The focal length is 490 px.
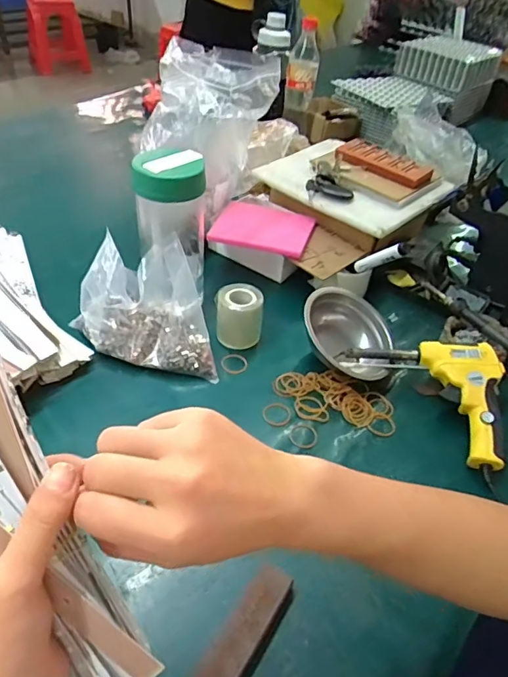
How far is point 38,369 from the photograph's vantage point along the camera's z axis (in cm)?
54.3

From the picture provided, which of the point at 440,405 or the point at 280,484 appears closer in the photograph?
the point at 280,484

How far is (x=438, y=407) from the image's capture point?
1.860 feet

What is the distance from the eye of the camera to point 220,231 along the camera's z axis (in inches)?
30.47

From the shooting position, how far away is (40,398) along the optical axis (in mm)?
549

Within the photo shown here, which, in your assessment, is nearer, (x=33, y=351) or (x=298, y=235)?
(x=33, y=351)

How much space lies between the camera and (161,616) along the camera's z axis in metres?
0.40

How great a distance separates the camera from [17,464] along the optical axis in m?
0.23

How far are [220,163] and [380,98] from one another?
0.84 metres

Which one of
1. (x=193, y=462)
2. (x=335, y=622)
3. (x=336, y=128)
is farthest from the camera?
(x=336, y=128)

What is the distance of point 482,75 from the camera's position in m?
1.74

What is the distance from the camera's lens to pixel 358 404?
578 millimetres

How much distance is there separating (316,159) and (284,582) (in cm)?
70.4

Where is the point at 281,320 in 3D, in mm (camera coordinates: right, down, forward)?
(39, -26, 707)

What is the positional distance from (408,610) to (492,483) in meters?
0.17

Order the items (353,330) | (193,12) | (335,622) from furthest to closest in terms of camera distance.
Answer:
1. (193,12)
2. (353,330)
3. (335,622)

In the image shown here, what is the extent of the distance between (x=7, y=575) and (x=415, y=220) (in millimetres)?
796

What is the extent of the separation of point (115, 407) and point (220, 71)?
542mm

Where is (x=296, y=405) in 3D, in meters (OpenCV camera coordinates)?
(0.050, 0.078, 0.574)

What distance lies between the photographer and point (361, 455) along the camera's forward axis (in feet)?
1.74

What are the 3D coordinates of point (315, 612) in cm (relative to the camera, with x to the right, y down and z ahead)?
(5.1, 22.6, 40.5)

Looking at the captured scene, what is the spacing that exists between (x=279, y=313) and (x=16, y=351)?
14.02 inches

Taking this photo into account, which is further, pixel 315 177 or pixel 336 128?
pixel 336 128
